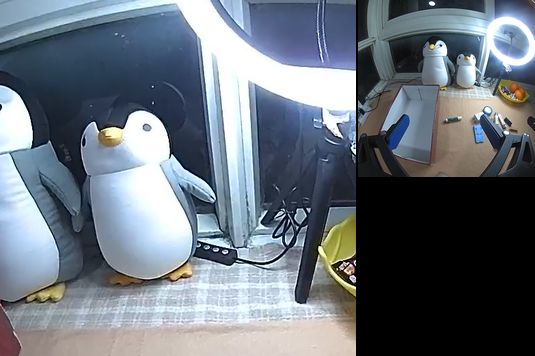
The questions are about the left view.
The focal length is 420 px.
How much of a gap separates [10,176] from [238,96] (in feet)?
0.942

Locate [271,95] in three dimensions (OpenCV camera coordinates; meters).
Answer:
(0.112, -0.106, 0.515)

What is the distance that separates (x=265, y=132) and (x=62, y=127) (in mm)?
281

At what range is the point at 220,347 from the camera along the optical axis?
1.336 ft

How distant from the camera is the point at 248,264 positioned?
53.2 cm

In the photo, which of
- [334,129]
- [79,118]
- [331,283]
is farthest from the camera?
[79,118]

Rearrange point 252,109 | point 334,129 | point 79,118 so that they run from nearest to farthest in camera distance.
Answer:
point 334,129 < point 252,109 < point 79,118

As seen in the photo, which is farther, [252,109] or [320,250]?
[252,109]

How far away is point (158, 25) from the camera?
0.521m

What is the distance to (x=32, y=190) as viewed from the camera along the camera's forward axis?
0.507m

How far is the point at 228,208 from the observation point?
56.1 cm

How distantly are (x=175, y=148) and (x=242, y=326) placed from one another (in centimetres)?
26.8

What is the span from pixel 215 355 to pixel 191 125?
307 mm

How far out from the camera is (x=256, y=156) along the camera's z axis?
21.38 inches

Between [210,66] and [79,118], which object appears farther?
[79,118]

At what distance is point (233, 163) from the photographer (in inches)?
20.71

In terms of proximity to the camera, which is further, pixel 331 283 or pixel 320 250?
pixel 331 283

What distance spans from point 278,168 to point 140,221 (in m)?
0.197

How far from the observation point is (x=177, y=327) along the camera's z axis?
446 millimetres

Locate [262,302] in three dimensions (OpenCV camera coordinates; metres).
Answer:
(0.097, 0.142, 0.460)

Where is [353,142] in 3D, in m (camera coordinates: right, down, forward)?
(0.187, -0.045, 0.435)

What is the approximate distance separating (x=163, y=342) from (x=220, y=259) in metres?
0.156

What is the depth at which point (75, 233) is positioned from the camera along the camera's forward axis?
0.548 m
